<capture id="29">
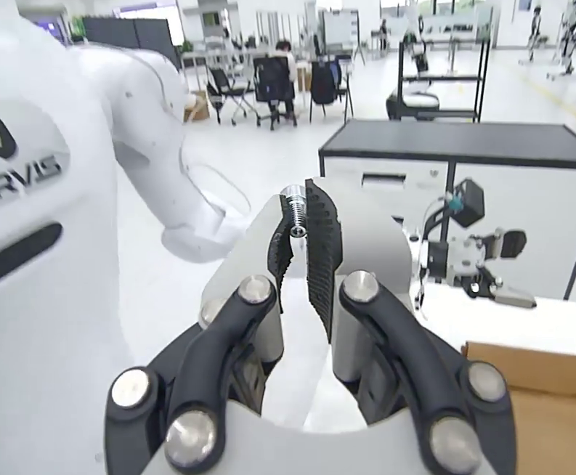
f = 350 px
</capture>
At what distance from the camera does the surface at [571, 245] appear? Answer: about 0.850 meters
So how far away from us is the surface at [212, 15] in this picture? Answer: about 5.862 meters
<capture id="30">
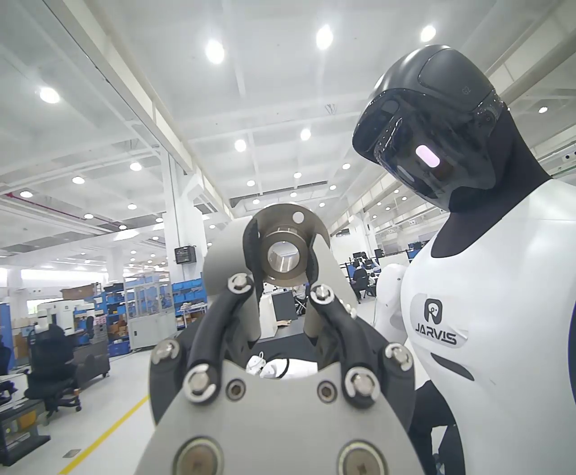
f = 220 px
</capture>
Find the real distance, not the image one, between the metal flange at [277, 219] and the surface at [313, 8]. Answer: about 4.894 meters
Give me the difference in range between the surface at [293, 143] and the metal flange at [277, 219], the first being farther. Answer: about 5.885 meters
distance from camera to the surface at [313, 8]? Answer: about 3.230 meters
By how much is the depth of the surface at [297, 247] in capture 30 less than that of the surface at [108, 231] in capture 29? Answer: 0.202 meters
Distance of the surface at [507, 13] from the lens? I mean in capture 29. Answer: about 5.329 meters
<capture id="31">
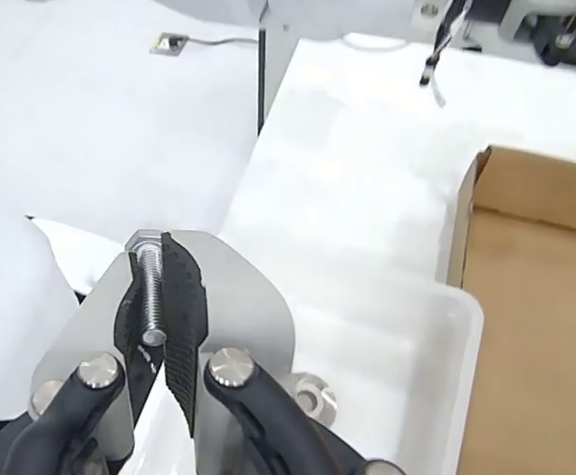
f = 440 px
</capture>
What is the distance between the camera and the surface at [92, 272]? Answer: about 0.790 meters
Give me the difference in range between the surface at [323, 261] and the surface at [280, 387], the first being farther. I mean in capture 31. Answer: about 0.381 meters
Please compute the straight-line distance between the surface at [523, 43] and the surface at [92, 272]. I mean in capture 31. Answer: about 0.736 meters
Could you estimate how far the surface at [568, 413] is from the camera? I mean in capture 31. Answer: about 0.407 meters
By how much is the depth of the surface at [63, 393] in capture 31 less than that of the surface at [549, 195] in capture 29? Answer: 0.726 meters
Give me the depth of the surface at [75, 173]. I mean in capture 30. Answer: about 4.816 meters
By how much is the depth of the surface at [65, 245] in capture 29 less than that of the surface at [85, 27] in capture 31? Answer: 1.315 meters
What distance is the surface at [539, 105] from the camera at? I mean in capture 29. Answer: about 4.037 meters
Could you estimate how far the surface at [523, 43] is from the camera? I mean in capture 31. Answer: about 0.342 meters
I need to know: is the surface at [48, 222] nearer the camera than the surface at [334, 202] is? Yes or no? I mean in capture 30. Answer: yes
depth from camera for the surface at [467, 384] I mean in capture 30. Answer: about 0.246 meters
